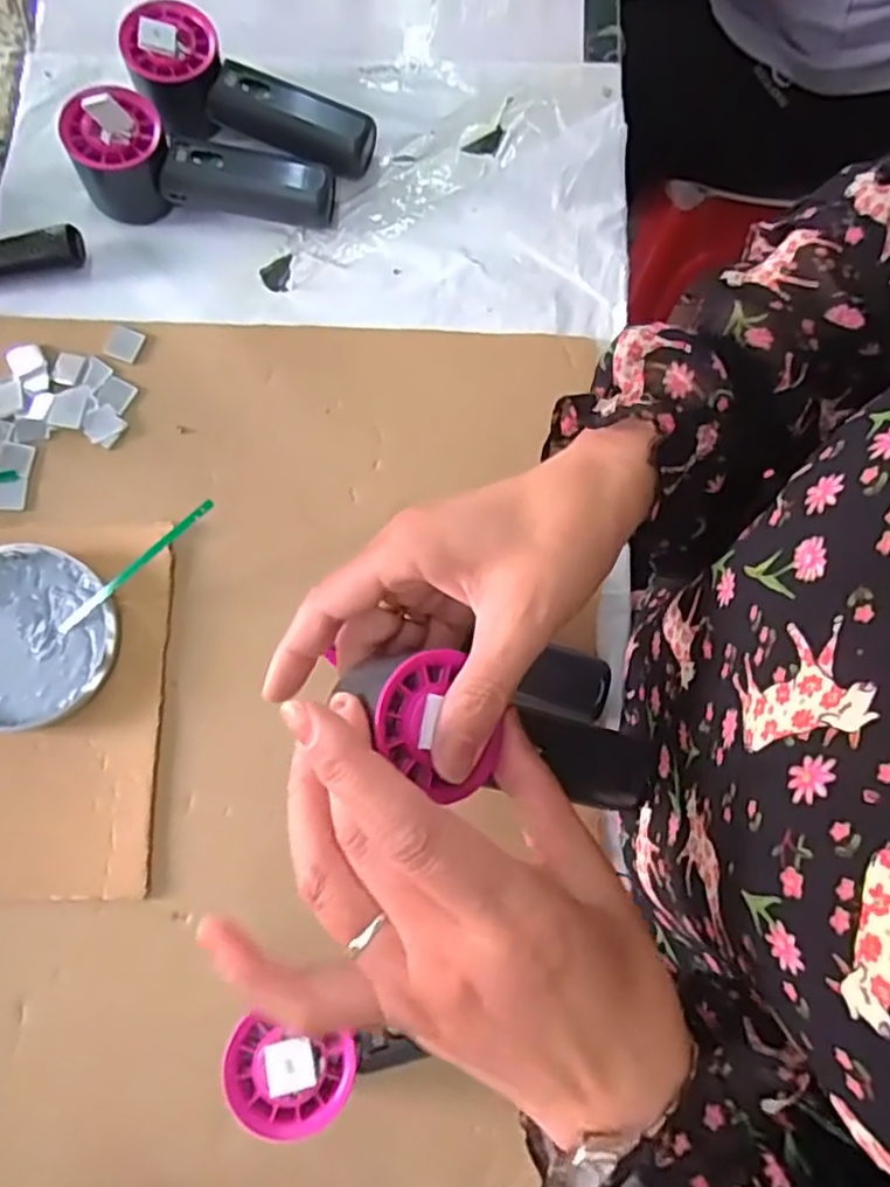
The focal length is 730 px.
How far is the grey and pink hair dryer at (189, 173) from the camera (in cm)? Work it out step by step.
Endpoints: (58, 117), (327, 226)
True size ≈ 18.0 cm
Size in the image = √((327 - 58)² + (226 - 117)²) = 290 px
Distance = focal length · true size / size in the image = 730 · 18.0 / 290 = 45.3 cm
